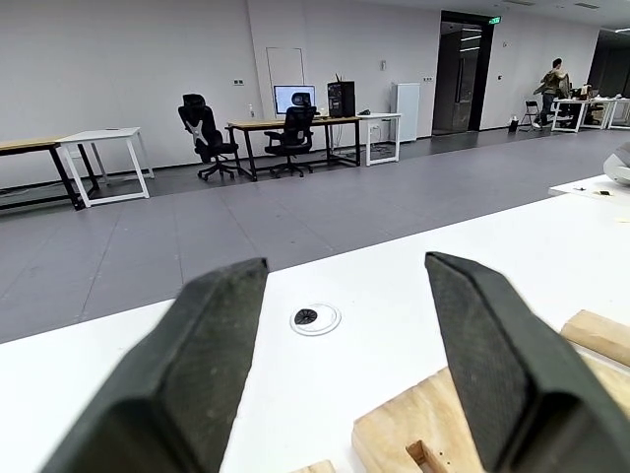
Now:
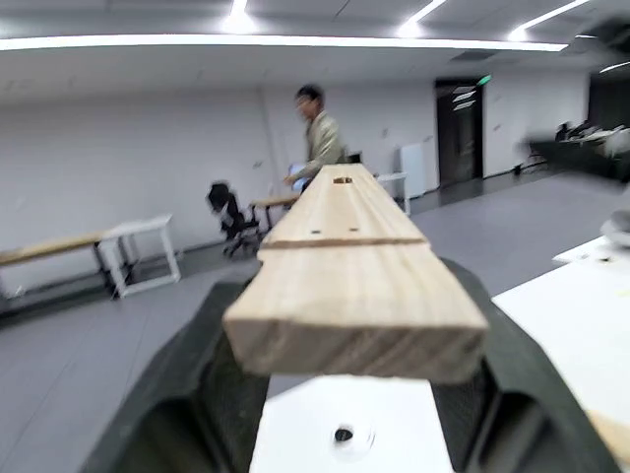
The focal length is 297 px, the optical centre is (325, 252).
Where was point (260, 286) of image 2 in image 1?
moved
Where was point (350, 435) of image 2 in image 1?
[314, 316]
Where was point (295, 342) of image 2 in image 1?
moved
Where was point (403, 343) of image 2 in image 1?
moved
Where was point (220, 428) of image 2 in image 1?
on the gripper
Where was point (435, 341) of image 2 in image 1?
moved
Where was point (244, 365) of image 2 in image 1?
on the gripper
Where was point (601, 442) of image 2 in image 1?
on the gripper
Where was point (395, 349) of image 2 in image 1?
moved
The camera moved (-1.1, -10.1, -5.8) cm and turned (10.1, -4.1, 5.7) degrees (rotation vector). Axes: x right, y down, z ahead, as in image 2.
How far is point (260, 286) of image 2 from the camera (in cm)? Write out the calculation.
Same point in image 1: it moved, so can't triangulate
Depth by eye ~ 7.0 cm
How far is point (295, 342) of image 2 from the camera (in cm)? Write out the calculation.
Same point in image 1: it moved, so can't triangulate
Depth by eye ~ 5.9 cm
